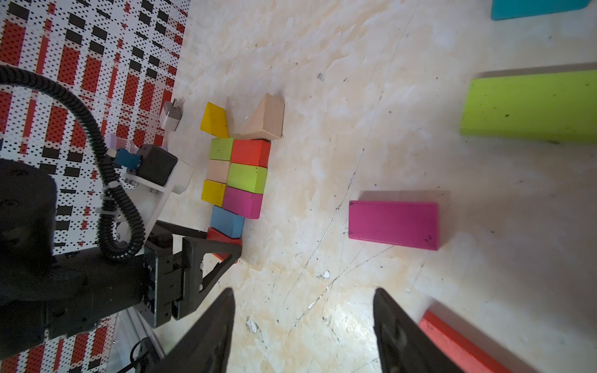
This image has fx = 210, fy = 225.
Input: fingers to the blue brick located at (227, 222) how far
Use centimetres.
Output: 20.3 centimetres
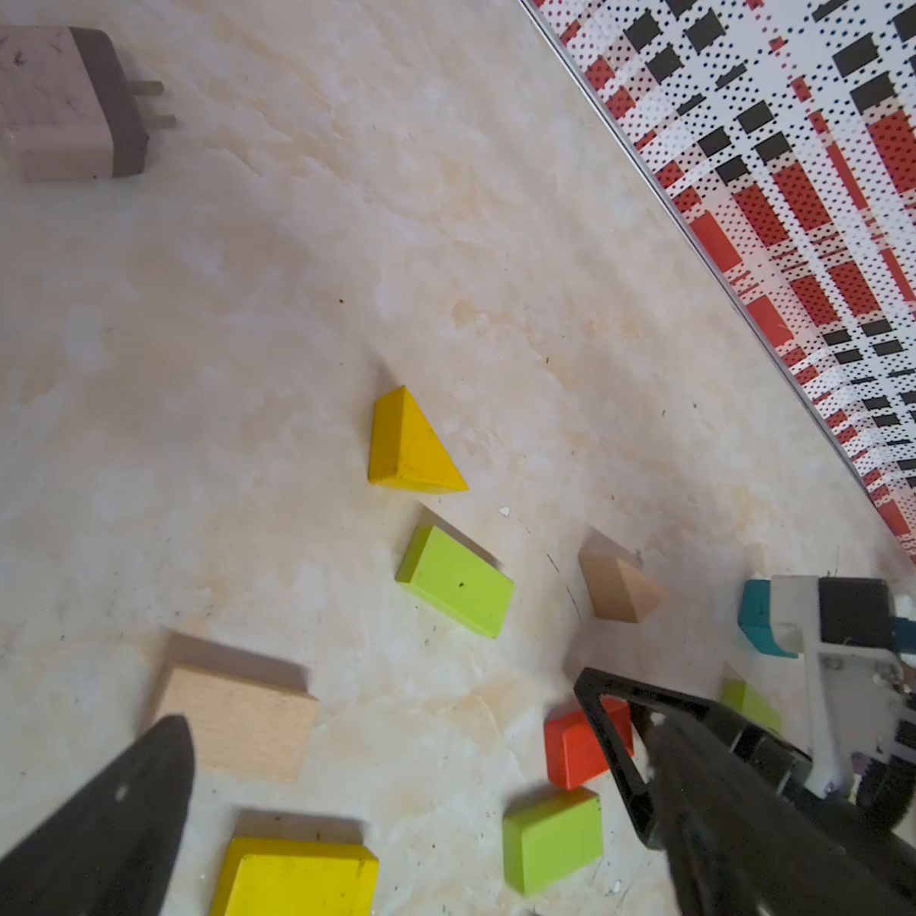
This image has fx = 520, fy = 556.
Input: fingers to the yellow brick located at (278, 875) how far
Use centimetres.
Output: 14.8 centimetres
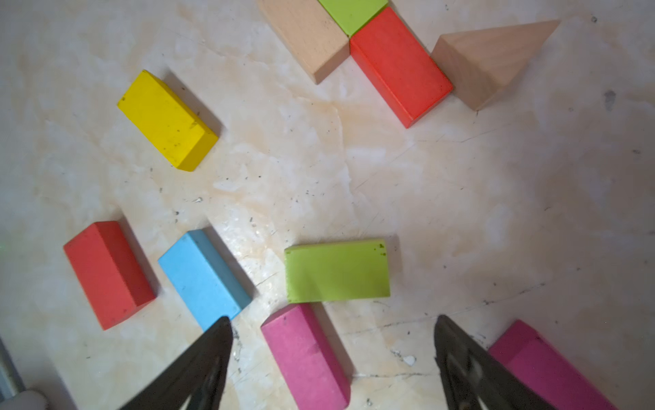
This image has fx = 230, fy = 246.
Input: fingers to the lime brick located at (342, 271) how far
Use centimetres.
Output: 4.1 centimetres
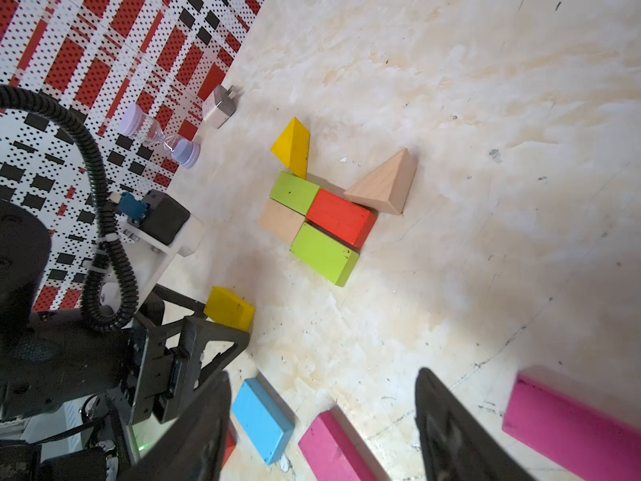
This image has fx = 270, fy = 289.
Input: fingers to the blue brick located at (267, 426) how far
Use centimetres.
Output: 15.8 centimetres
